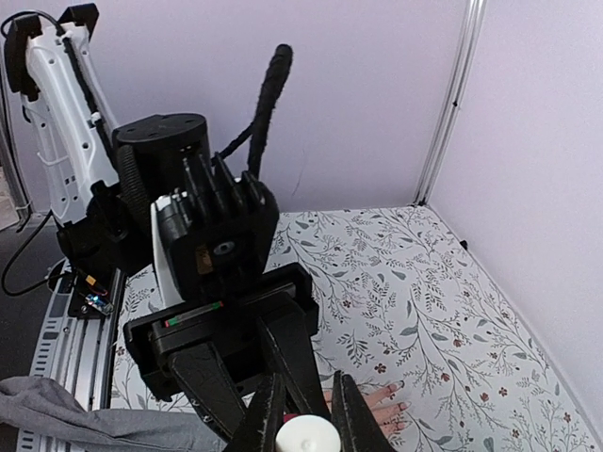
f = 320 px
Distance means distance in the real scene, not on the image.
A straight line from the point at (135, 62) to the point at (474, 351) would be 31 inches long.
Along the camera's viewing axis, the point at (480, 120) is 24 inches out.
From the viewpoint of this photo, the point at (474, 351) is 18 inches away.
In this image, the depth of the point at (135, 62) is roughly 19 inches.
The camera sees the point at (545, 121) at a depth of 18 inches.
